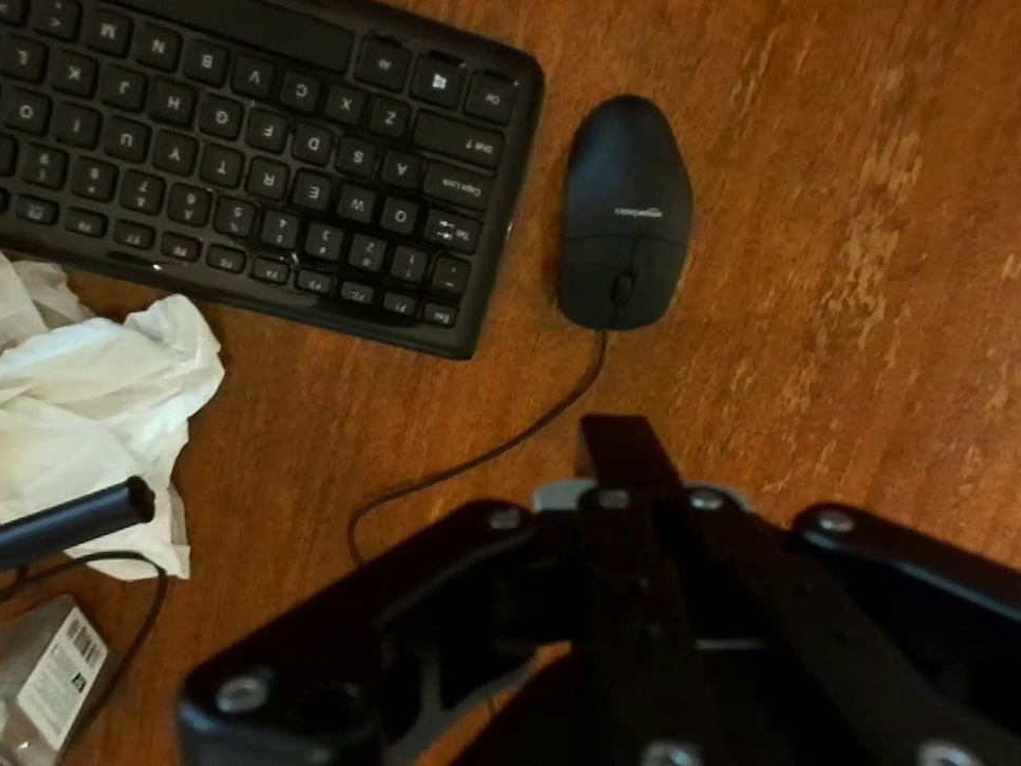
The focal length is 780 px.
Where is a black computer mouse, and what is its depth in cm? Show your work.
Pixel: (629, 189)
Opposite edges: (620, 329), (637, 97)
Span in pixels = √((637 − 620)² + (329 − 97)²) = 233 px
Actual span ≈ 10.5 cm
Depth = focal length × actual span ÷ span in pixels = 780 × 10.5 ÷ 233 = 35.2 cm
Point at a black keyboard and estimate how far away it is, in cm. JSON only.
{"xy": [246, 152], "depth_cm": 32.6}
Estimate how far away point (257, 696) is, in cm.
8.5
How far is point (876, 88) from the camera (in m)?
0.374
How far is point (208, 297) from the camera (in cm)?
33.8
